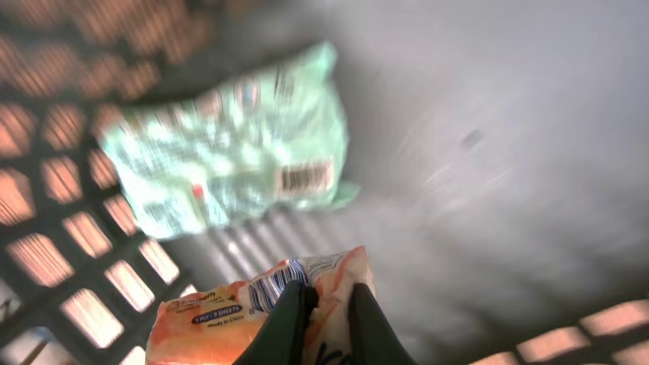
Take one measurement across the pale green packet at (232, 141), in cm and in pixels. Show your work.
True size ≈ 6.3 cm
Edges: (214, 89), (258, 214)
Size in the image = √((258 − 214)² + (214 − 89)²) = 133 px
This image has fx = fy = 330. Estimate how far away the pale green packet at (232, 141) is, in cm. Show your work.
Distance = focal length × true size / size in the image = 330 × 6.3 / 133 = 15.6 cm
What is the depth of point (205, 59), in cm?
16.7
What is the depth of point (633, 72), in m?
0.16
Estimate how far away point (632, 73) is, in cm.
15.9
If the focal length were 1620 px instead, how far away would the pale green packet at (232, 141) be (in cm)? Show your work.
Distance = focal length × true size / size in the image = 1620 × 6.3 / 133 = 76.7 cm
